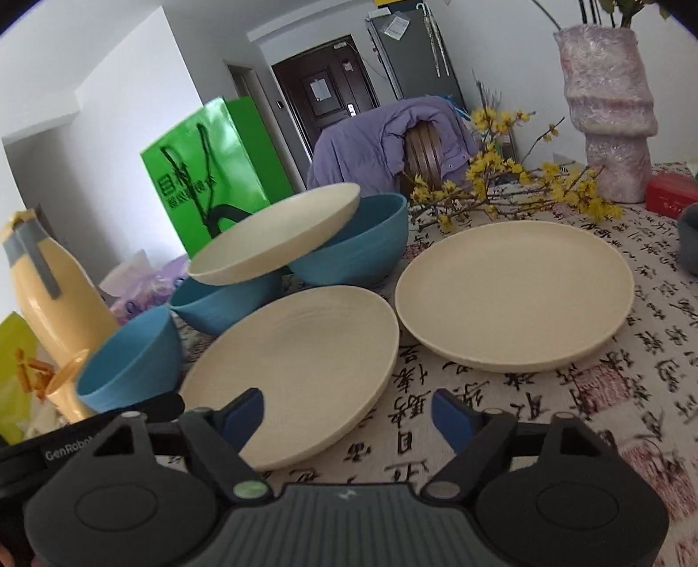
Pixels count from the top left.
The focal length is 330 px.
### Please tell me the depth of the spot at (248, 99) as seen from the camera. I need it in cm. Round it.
41cm

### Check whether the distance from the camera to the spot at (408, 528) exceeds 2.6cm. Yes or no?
yes

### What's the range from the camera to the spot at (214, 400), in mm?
251mm

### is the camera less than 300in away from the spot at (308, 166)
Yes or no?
yes

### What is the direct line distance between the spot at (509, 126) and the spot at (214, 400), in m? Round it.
0.39m

